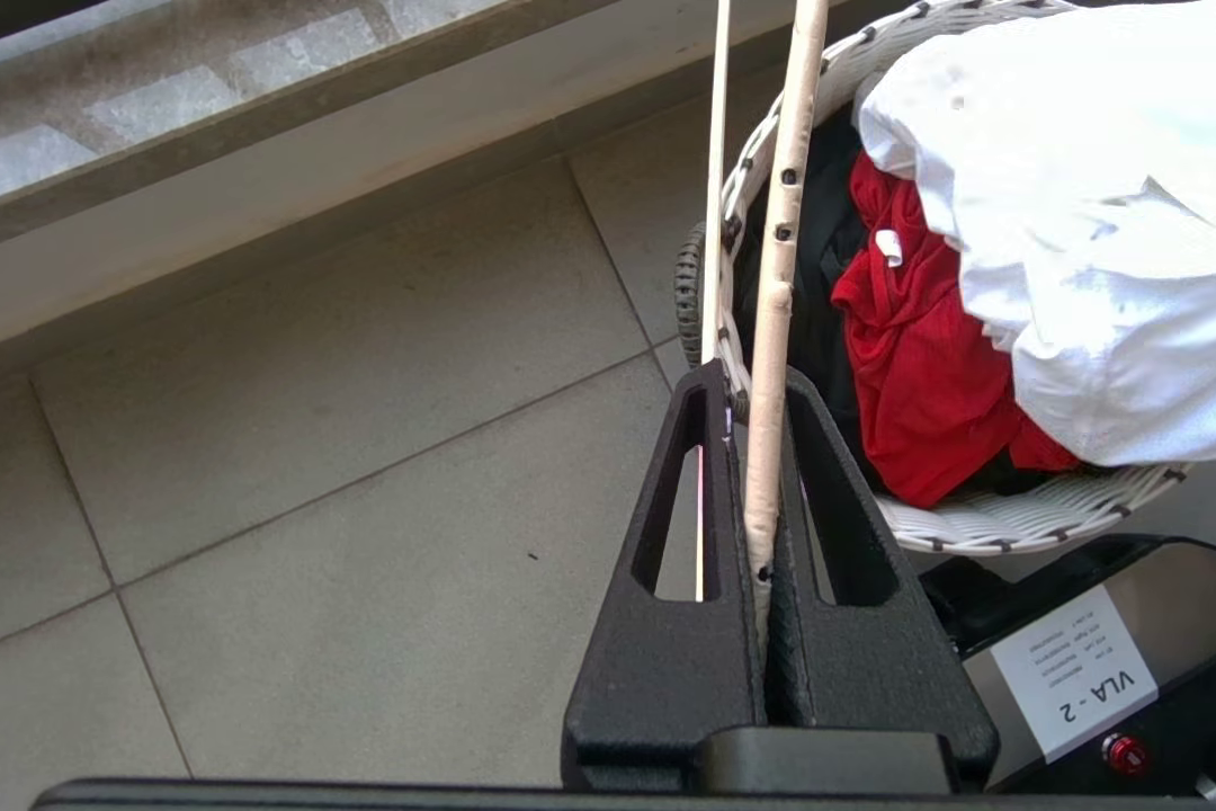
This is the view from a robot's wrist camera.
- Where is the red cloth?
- The red cloth is in the white woven basket, next to the white cloth.
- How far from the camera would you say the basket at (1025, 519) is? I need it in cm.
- 49.0 centimeters
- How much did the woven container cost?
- Can't tell from the photo.
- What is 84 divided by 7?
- 84 divided by 7 is 12.
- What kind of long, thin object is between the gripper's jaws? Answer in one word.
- Stick
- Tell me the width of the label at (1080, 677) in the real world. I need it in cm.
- 9.8 centimeters
